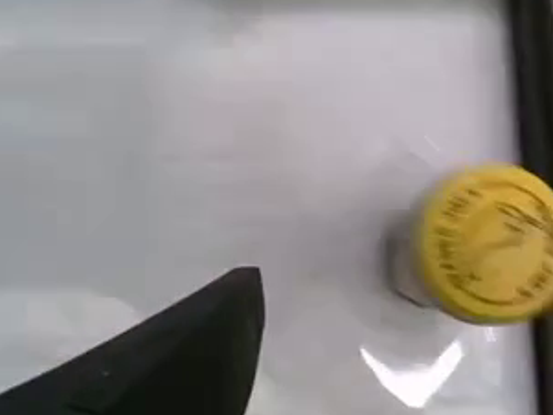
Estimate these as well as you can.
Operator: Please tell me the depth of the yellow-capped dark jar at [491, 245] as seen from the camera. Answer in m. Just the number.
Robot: 0.167
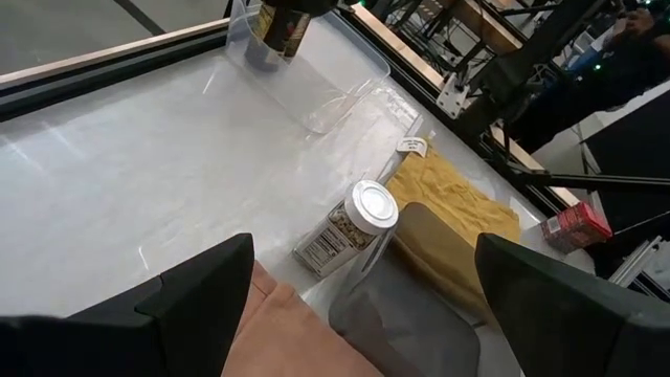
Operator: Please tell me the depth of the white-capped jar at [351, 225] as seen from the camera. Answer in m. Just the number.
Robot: 0.272
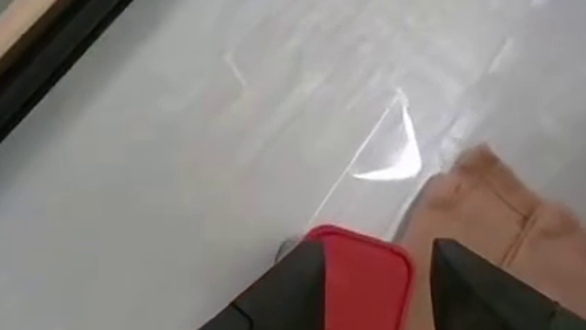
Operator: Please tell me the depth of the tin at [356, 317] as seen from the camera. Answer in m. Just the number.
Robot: 0.200
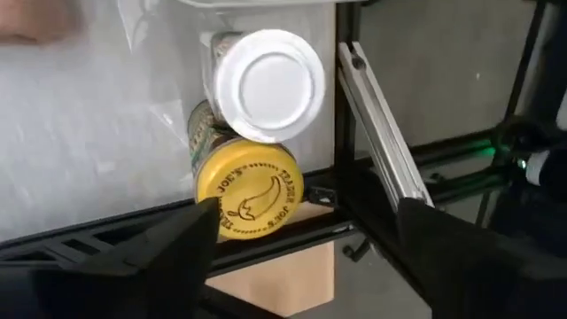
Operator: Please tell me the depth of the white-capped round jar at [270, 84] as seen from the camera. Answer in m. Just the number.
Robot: 0.124
